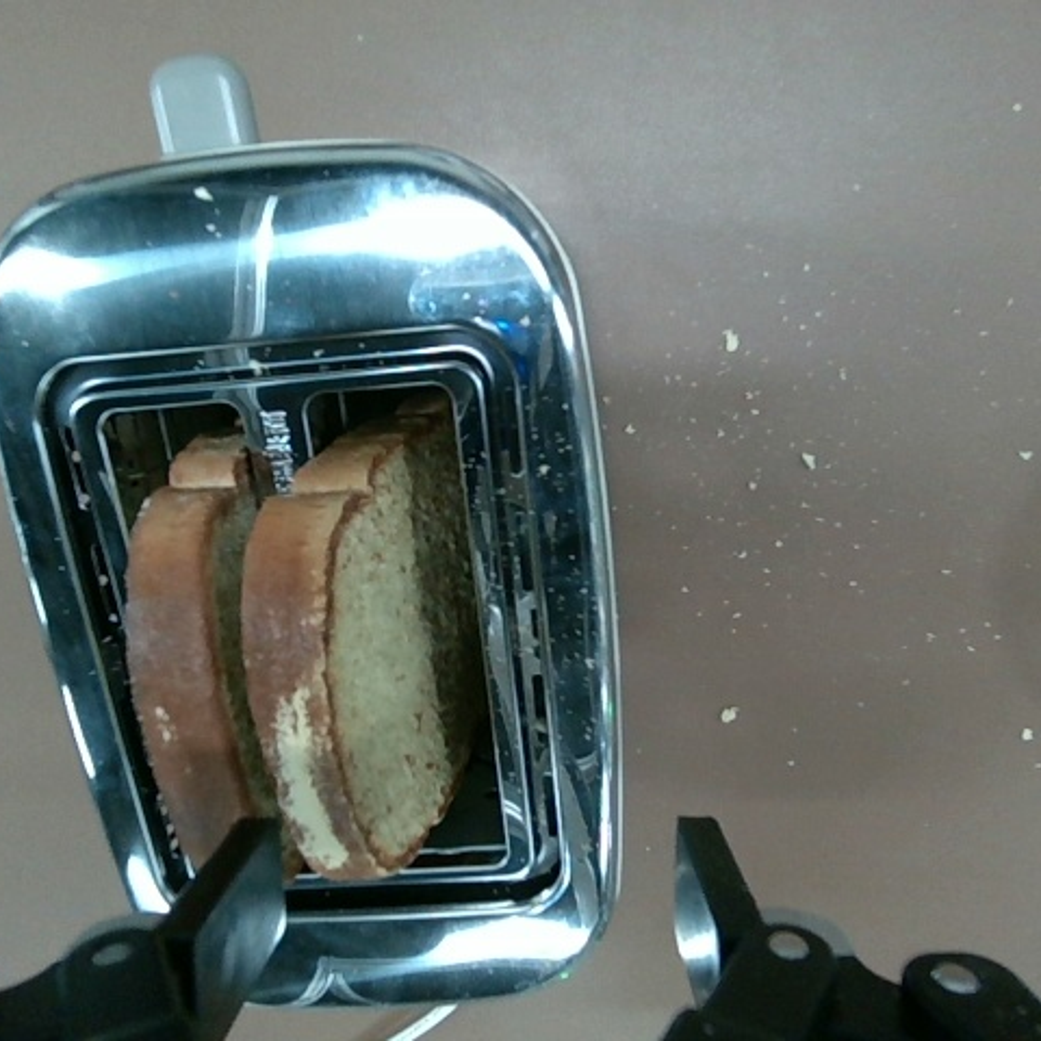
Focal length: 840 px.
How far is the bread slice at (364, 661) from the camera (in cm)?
20.1
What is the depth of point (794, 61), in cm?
33.6
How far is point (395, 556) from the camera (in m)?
0.21
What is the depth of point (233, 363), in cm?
19.8
